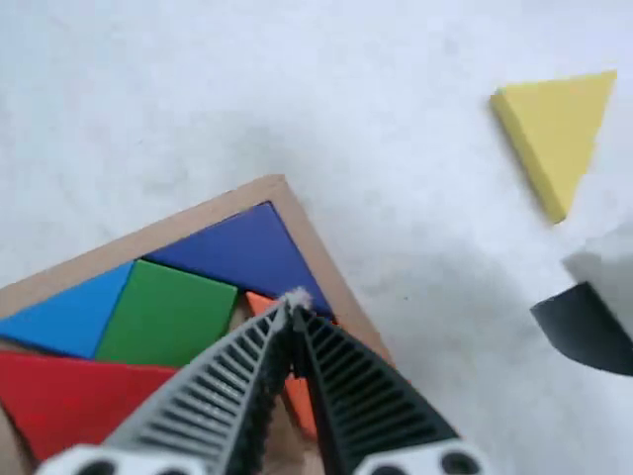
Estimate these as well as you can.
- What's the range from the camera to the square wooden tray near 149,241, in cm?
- Around 16 cm
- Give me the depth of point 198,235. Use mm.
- Around 162 mm
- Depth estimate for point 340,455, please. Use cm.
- Around 8 cm
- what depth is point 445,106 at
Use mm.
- Around 206 mm
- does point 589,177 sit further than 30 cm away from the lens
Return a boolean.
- False
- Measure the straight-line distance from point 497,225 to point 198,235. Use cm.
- Around 12 cm
